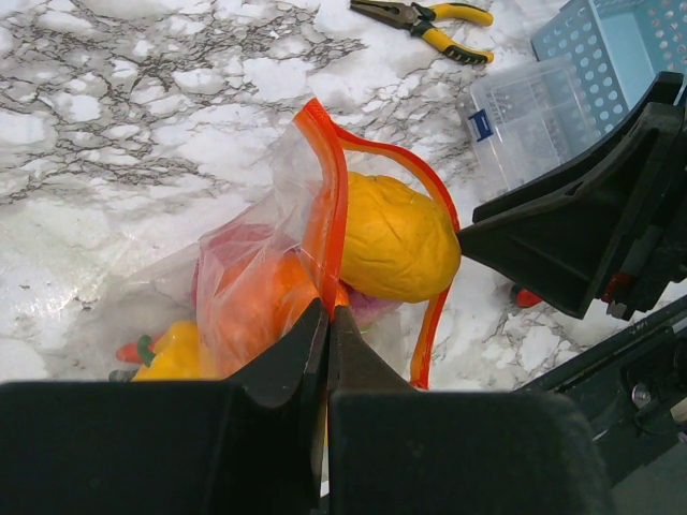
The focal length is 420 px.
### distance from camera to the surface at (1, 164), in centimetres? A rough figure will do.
30 centimetres

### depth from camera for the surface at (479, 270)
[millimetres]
430 millimetres

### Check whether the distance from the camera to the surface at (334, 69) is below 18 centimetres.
No

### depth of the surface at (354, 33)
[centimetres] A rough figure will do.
41 centimetres

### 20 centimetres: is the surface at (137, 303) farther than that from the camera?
Yes

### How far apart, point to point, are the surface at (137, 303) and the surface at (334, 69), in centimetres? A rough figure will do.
27 centimetres

